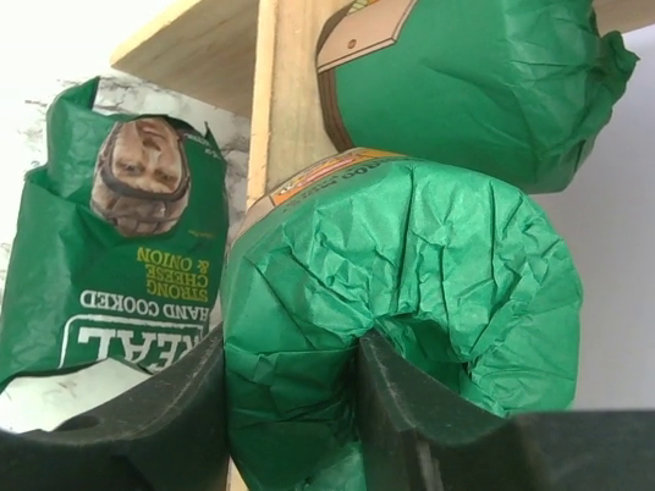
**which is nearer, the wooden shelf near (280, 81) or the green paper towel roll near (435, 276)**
the green paper towel roll

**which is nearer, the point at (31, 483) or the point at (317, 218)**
the point at (31, 483)

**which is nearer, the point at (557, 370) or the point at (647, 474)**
the point at (647, 474)

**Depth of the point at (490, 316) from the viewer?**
The camera is 13.5 cm from the point at (490, 316).

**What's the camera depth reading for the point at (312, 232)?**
12.0 cm from the camera.

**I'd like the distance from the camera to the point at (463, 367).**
About 13.7 cm.

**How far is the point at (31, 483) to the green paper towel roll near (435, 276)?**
Best guess: 10.6 cm.

